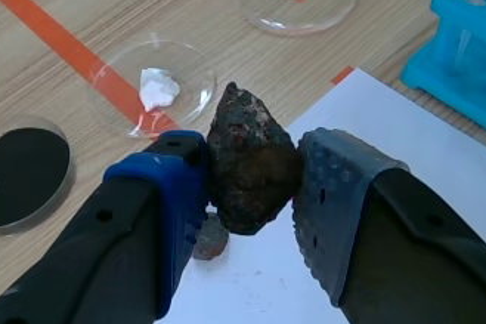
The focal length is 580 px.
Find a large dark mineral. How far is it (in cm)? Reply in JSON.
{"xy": [256, 163], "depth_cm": 13.0}
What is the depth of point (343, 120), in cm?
37.5
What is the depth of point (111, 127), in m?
0.400
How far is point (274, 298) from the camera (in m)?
0.315
